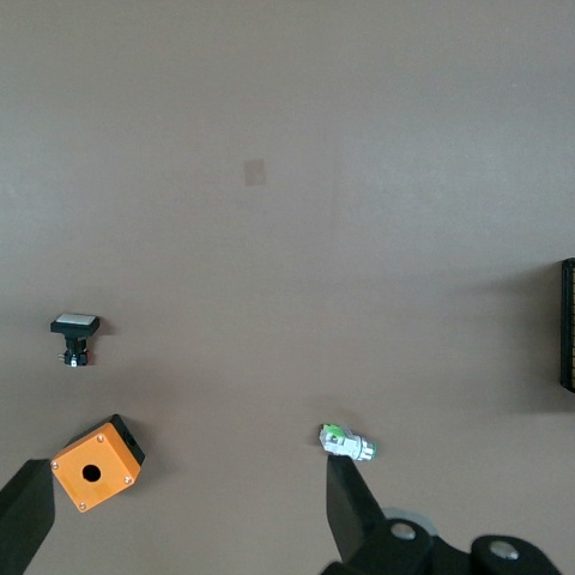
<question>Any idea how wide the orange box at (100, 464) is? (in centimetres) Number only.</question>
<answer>9.5</answer>
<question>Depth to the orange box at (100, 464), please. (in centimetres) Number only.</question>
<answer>53.2</answer>
